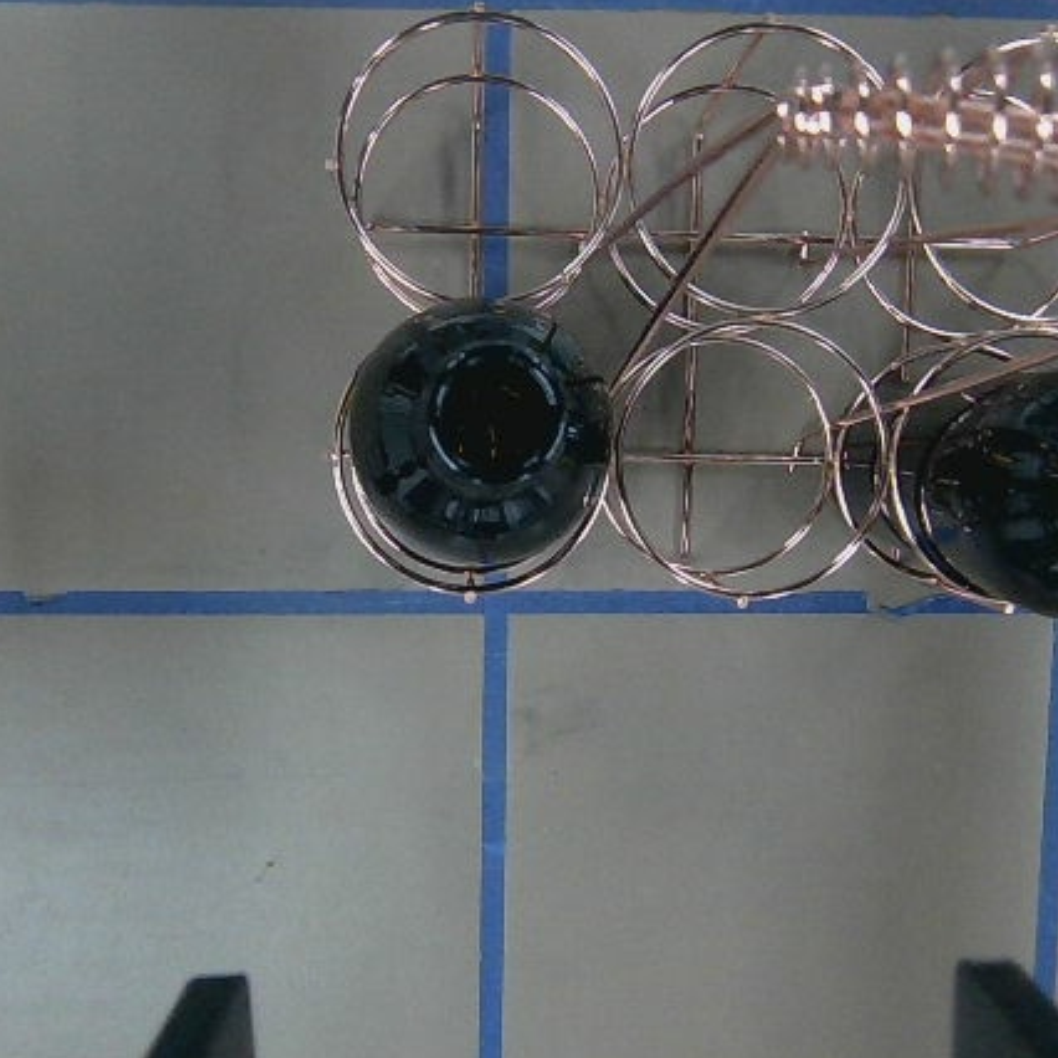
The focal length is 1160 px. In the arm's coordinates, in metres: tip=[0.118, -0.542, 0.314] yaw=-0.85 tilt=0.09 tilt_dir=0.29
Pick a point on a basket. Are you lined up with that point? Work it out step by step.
Basket: at (728, 483)
Going straight down, the gripper lands at: (513, 686)
Error right in the picture: about 0.090 m
Error up in the picture: about 0.082 m
Picture right, in the arm's axes = (cos(yaw), sin(yaw)) = (cos(-0.85), sin(-0.85)) = (0.660, -0.751)
Picture up, in the arm's axes = (-sin(yaw), cos(yaw)) = (0.751, 0.660)
Move = error right * picture right + error up * picture up = 0.090 * (0.660, -0.751) + 0.082 * (0.751, 0.660) = (0.121, -0.013) m
New position = tip + move = (0.118, -0.542) + (0.121, -0.013) = (0.239, -0.555) m
Distance to move = sqrt(0.121^2 + (-0.013)^2) = 0.122 m
Lined up (within 0.02 m)? 0.122 >= 0.02, so no
